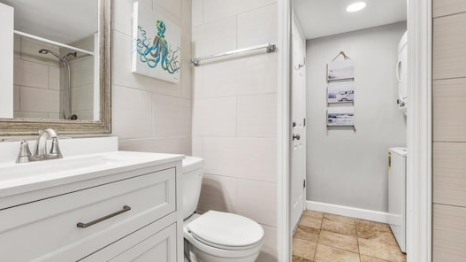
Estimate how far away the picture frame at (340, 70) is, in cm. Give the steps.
Endpoints: (326, 69), (354, 69)
Real size ~ 32.1 cm
Size in pixels = 354 - 326 = 28 px
Focal length ~ 230 px
Distance = focal length * real size / size in pixels = 230 * 32.1 / 28 = 263.7 cm
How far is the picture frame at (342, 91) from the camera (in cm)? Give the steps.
Endpoints: (326, 91), (354, 91)
Real size ~ 32.2 cm
Size in pixels = 354 - 326 = 28 px
Distance = focal length * real size / size in pixels = 230 * 32.2 / 28 = 264.5 cm
